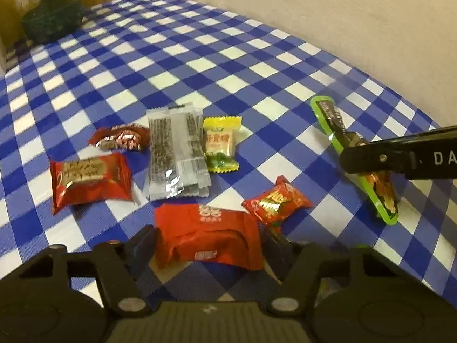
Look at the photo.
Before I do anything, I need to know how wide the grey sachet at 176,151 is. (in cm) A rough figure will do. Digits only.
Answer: 4
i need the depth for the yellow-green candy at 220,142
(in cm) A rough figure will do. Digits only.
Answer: 20
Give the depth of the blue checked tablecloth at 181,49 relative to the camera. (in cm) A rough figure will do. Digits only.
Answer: 33
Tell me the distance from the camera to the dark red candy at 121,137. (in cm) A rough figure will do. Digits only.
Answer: 21
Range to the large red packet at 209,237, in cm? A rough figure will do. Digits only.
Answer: 14
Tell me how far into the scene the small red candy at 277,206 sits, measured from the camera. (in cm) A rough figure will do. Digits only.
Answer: 17
